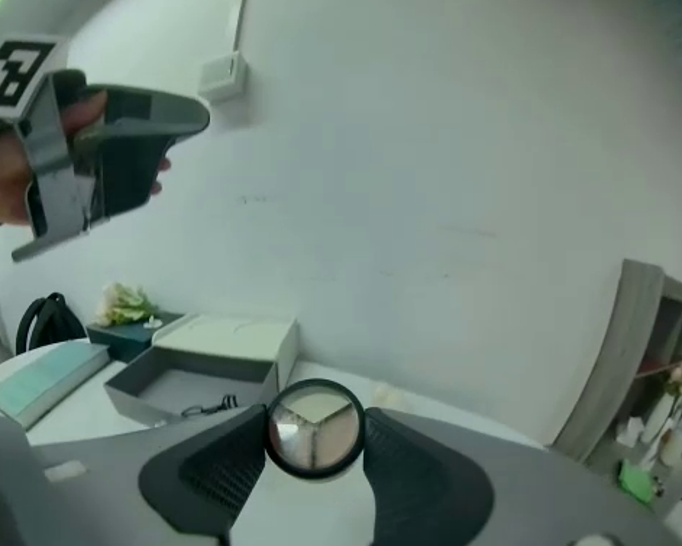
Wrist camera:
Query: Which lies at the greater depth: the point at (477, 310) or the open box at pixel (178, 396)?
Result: The point at (477, 310)
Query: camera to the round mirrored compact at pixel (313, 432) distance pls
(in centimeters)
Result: 9.2 cm
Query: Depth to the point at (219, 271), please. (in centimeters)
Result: 41.8 cm
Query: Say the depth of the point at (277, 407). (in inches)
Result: 3.8 in
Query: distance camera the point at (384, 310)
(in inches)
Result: 16.2 in
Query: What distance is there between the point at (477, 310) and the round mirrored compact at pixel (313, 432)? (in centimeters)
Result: 42.4 cm
